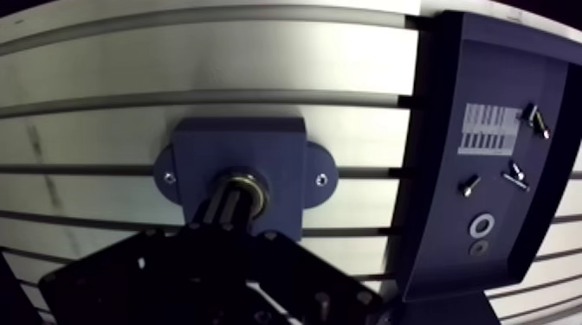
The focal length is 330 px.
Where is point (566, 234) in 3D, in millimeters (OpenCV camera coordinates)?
(295, 67, 253)

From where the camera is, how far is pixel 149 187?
22.0 centimetres

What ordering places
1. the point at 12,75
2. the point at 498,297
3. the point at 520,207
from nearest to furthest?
the point at 12,75 → the point at 520,207 → the point at 498,297

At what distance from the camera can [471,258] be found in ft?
0.82

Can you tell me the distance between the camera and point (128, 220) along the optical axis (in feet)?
0.77

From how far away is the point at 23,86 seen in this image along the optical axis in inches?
7.07

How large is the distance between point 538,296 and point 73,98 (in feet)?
1.69

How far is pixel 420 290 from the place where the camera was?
0.24 metres

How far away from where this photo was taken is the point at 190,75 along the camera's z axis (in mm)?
184

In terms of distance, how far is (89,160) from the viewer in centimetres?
20.8

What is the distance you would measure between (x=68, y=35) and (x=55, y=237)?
178 millimetres

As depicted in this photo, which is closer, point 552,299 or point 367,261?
point 367,261

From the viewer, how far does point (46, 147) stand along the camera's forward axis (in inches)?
7.98

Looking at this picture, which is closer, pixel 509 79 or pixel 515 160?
pixel 509 79

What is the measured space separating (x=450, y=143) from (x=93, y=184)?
0.835 feet

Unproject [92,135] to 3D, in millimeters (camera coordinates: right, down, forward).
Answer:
(-135, -25, 200)

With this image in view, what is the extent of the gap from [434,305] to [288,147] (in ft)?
0.61
